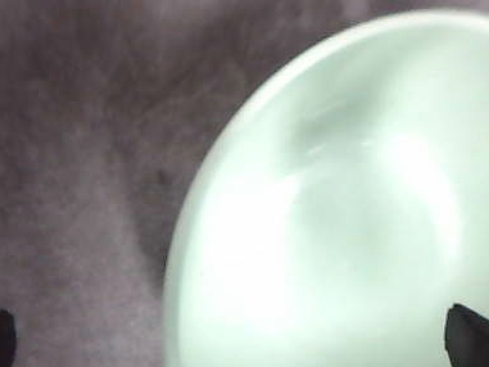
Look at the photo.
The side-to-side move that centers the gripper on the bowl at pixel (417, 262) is 6cm right.
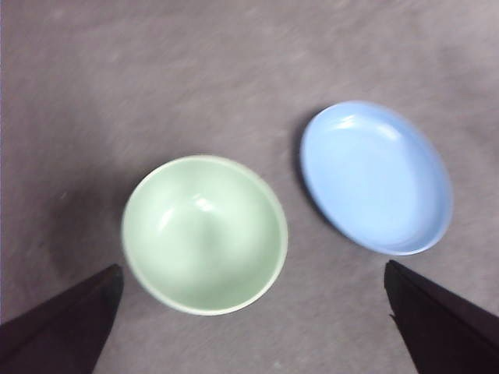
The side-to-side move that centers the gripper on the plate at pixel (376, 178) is 15cm right.
